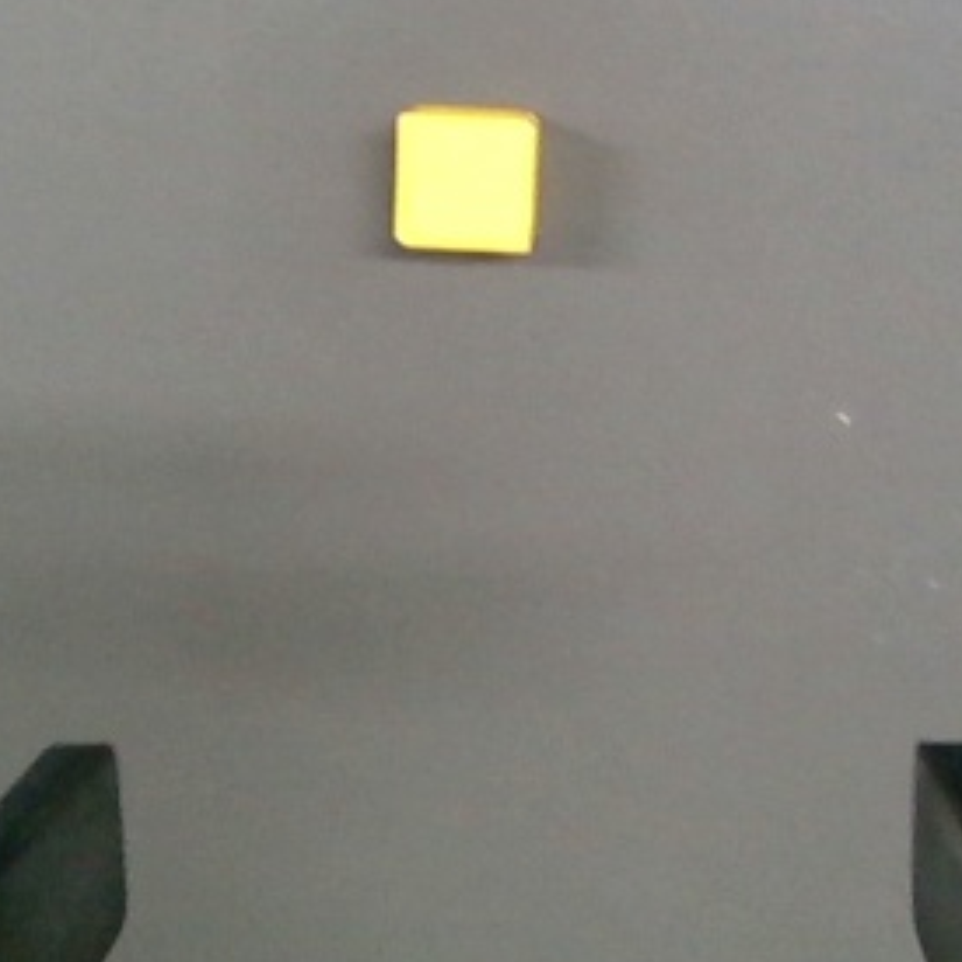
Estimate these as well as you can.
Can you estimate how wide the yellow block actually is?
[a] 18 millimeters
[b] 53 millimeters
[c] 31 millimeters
b
